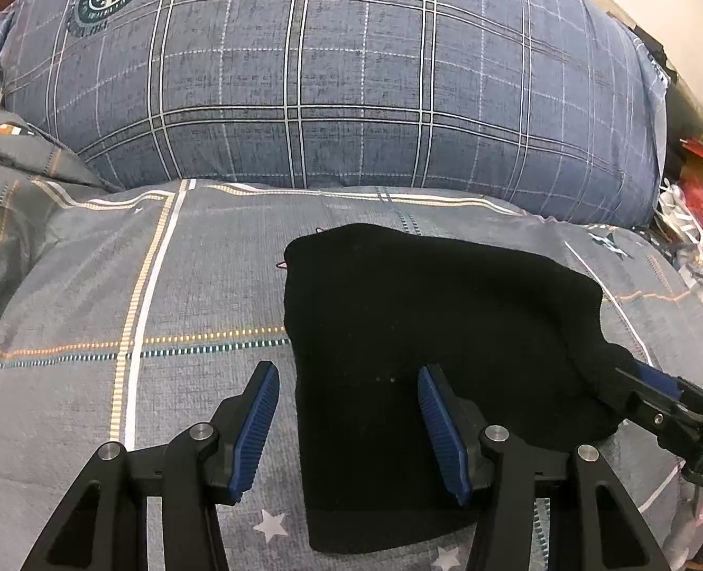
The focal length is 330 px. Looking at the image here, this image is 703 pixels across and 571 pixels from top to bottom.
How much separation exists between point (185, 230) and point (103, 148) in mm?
195

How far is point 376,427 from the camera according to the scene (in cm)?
12.0

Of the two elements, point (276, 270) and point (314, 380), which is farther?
point (276, 270)

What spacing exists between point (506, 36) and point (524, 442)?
48.7 centimetres

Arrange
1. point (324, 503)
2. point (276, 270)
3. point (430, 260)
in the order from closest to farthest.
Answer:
point (324, 503)
point (430, 260)
point (276, 270)

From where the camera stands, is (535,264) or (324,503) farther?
(535,264)

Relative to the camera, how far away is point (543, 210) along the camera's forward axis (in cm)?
46.1

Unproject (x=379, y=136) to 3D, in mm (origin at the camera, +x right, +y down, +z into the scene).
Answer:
(33, -178, 360)

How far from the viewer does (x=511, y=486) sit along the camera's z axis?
0.055m

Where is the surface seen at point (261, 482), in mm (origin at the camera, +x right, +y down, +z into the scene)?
(-44, 97, 135)

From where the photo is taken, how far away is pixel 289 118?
0.328 metres

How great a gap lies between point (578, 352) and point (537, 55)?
1.432ft

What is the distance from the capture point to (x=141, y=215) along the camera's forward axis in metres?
0.269

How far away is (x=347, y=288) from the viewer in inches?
6.29

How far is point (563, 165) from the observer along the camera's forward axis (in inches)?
16.32

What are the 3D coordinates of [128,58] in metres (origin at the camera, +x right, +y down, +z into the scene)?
(-0.256, -0.267, 0.241)

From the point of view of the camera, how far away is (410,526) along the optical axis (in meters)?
0.098

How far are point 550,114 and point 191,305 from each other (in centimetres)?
51.9

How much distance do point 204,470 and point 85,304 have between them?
8.29 inches

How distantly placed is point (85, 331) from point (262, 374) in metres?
0.170

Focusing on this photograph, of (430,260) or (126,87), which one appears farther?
(126,87)

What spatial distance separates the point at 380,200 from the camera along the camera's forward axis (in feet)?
1.147

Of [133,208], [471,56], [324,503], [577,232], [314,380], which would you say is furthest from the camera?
[577,232]
